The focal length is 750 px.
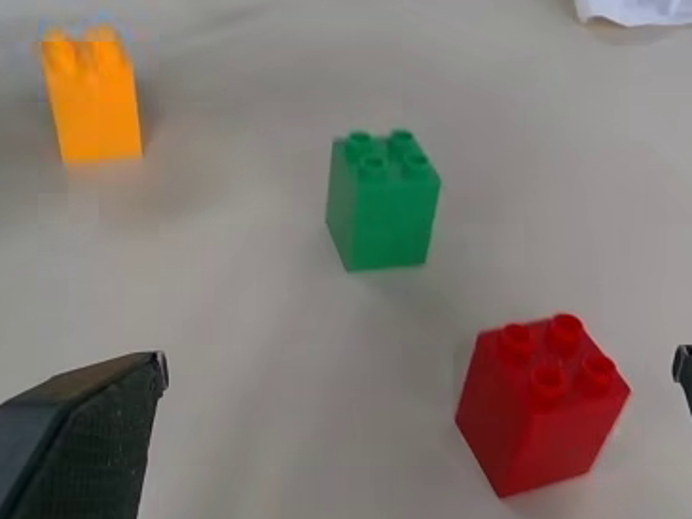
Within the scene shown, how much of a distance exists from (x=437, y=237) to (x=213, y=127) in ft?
0.379

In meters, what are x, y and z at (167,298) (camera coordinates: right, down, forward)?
(-0.059, 0.013, 0.254)

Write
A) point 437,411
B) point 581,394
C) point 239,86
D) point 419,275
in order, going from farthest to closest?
point 239,86 → point 419,275 → point 437,411 → point 581,394

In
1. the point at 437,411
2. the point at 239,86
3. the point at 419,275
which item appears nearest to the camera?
the point at 437,411

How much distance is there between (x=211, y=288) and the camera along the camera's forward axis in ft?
0.850

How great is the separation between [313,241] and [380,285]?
0.033 meters

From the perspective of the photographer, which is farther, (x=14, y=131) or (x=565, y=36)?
(x=565, y=36)

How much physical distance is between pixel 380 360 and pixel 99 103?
15.2 centimetres

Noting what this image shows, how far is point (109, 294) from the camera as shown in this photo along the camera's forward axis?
0.253 metres

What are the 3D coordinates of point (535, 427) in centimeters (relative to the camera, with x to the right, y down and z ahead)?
(4.7, 4.2, 18.2)

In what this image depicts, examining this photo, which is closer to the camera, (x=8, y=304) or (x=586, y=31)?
(x=8, y=304)

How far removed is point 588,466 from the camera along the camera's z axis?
206 mm

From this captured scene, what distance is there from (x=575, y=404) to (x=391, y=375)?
6.8 centimetres

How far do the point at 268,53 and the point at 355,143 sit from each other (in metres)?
0.158

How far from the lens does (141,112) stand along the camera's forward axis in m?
0.344

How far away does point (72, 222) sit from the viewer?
11.04 inches

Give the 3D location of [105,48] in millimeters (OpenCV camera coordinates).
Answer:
(-93, -82, 302)

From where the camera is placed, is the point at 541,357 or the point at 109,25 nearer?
the point at 541,357

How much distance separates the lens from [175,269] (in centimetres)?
26.5

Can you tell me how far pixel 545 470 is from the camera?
0.649 feet

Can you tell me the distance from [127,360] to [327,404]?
0.437ft

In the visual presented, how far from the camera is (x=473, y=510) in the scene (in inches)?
7.82

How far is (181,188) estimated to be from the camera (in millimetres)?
303
